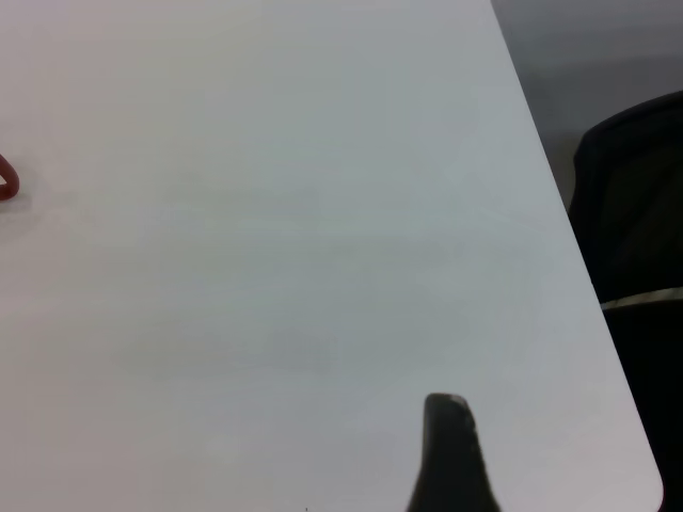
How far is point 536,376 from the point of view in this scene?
507mm

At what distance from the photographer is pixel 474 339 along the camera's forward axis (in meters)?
0.52

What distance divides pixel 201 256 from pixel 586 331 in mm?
321

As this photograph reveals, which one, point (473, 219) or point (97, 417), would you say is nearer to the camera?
point (97, 417)

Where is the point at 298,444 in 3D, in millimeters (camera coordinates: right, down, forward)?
(-27, 131, 466)

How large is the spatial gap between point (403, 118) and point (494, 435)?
1.036 ft

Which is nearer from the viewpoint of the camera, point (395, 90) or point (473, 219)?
point (473, 219)

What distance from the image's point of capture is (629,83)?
3.309ft

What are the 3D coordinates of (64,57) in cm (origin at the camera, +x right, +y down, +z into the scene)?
(-26.8, -20.3, 64.9)

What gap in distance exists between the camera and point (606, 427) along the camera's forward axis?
1.606ft

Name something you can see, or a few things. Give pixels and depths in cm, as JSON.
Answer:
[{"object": "dark chair", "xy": [636, 203], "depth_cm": 67.9}]

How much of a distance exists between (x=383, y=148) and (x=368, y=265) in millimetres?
131

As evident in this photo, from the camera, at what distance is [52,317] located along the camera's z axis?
1.651ft

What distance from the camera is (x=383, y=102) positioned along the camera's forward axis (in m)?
0.65

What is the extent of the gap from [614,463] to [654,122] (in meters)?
0.36

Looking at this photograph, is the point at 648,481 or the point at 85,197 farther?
the point at 85,197

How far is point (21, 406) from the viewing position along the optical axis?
466 millimetres

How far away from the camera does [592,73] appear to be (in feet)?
3.21
